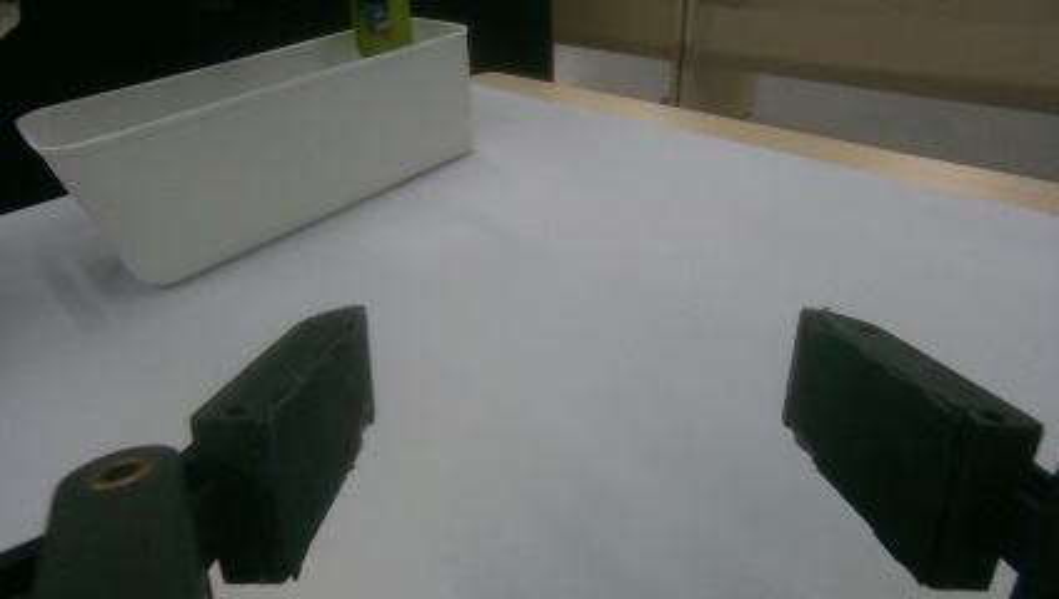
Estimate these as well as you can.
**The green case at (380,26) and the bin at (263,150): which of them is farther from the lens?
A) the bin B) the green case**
B

